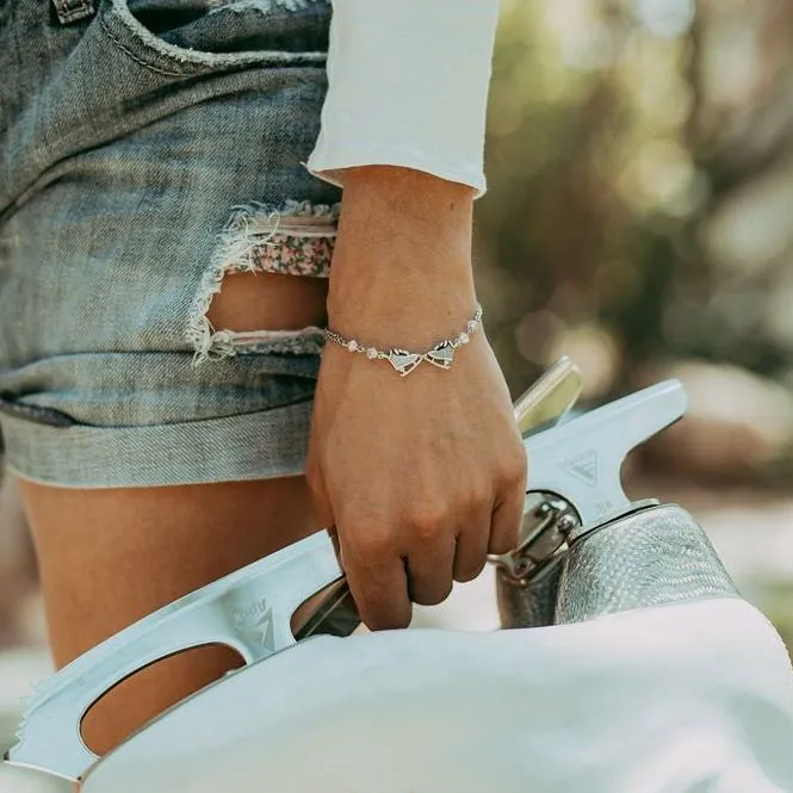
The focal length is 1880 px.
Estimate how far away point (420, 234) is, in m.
0.76
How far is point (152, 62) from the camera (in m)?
0.79
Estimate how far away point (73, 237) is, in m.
0.83
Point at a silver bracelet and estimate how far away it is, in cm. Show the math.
Location: (410, 358)
Endpoints: (326, 338), (468, 342)
Apparent size = √((468 − 326)² + (342 − 338)²) = 142 px
True size ≈ 5.7 cm
Depth = focal length × true size ÷ apparent size = 1880 × 5.7 ÷ 142 = 75.5 cm
